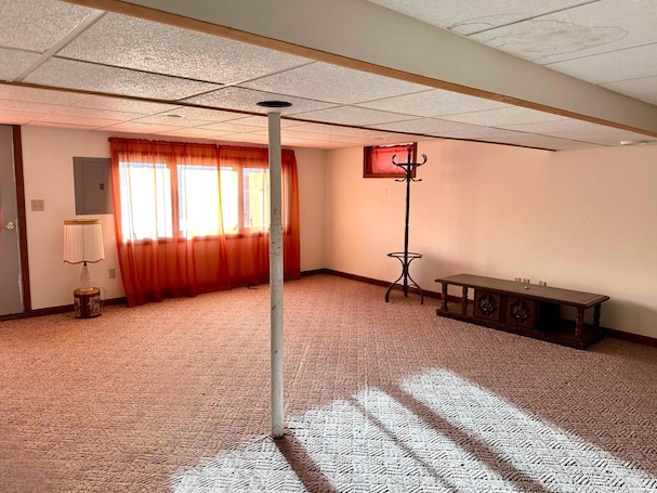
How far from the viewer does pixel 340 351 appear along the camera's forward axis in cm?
419

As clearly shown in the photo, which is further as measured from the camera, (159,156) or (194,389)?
(159,156)

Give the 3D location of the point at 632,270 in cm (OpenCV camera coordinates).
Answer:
(294, 23, 447)

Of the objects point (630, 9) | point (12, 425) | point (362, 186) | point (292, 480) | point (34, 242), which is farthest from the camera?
point (362, 186)

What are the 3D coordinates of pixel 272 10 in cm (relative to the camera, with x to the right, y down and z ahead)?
(-17, -70, 136)

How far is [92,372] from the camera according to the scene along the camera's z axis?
3.67 m

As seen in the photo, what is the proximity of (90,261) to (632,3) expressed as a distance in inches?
202

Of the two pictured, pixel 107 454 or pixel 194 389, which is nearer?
pixel 107 454

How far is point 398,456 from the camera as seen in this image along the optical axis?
102 inches

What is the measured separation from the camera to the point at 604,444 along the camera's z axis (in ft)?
8.93

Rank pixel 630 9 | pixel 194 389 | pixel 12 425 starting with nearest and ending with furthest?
pixel 630 9, pixel 12 425, pixel 194 389

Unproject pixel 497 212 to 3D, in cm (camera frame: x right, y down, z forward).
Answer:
(198, -39, 544)

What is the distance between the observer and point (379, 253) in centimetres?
688

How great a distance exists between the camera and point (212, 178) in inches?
243

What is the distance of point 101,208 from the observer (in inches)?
214

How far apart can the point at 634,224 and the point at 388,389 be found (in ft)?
9.76

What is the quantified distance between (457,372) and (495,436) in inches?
36.9

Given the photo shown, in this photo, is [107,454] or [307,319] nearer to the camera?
[107,454]

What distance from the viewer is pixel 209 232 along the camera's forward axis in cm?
626

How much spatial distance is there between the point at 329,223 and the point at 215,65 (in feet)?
19.2

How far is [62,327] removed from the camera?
187 inches

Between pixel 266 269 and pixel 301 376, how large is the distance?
3.33 m

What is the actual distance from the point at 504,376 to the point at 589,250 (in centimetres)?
194
